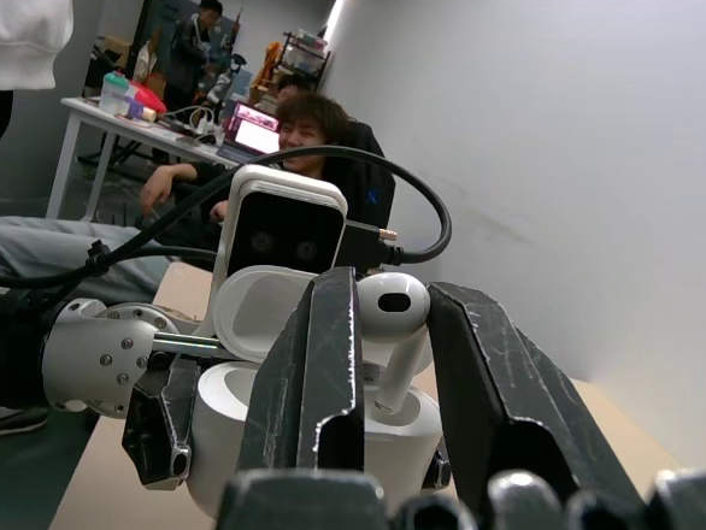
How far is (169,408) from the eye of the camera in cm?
13.3

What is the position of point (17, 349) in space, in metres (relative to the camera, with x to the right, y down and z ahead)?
(-0.168, 0.042, 0.237)

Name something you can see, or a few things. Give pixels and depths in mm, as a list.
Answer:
- earbud (392, 316): 95 mm

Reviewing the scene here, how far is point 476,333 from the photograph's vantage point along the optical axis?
0.235ft

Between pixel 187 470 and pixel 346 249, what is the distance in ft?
0.353

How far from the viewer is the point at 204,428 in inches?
4.95

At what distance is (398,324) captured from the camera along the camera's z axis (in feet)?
0.312

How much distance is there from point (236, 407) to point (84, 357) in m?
0.148

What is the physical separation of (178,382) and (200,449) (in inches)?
1.05

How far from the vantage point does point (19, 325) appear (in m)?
0.239

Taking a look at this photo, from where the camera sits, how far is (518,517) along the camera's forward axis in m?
0.047

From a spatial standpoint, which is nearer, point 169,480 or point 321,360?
point 321,360

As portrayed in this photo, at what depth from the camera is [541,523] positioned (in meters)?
0.047

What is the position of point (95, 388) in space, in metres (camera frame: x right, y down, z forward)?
(-0.128, 0.061, 0.236)

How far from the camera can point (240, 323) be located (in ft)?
0.554

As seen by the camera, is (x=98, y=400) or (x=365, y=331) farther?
(x=98, y=400)

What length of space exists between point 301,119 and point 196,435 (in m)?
1.278

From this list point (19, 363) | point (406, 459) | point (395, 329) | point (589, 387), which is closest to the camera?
point (395, 329)
